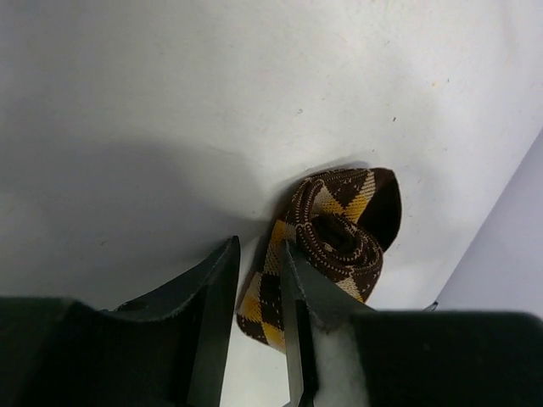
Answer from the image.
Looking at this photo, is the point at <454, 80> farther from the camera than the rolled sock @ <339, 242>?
yes
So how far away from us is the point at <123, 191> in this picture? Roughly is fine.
around 10 cm
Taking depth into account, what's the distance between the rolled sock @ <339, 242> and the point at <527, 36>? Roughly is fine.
around 30 cm
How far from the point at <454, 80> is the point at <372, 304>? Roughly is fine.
around 24 cm
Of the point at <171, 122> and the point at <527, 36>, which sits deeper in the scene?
the point at <527, 36>
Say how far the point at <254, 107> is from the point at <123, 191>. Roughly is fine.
around 5 cm
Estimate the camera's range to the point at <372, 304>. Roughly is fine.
around 37 cm
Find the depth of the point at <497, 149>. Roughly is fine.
around 43 cm
